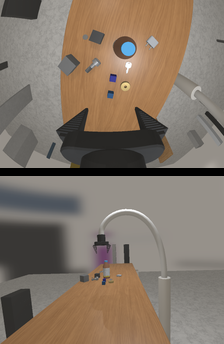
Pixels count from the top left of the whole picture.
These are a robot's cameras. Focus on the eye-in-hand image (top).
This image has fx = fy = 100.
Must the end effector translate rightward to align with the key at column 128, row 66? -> yep
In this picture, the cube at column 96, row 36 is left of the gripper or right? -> left
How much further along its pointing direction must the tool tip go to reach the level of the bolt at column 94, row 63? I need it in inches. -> 7.7 inches
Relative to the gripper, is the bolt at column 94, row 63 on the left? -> yep
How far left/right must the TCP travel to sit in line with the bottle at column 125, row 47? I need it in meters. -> right 0.029 meters
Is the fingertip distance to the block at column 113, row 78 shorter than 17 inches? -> yep
